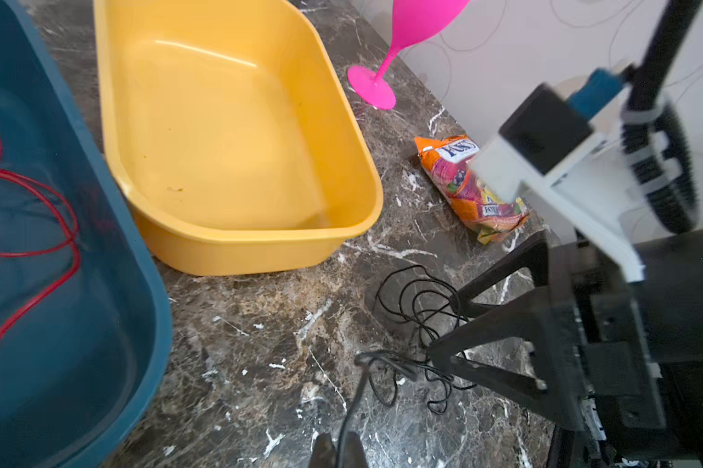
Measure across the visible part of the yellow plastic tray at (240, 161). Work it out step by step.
Physical span ≈ 16.5 cm
Edges: (104, 141), (356, 124)
Span in pixels = sqrt((356 - 104)^2 + (141 - 124)^2) = 253 px
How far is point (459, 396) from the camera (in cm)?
25.7
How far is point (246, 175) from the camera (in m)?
0.25
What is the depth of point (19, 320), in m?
0.15
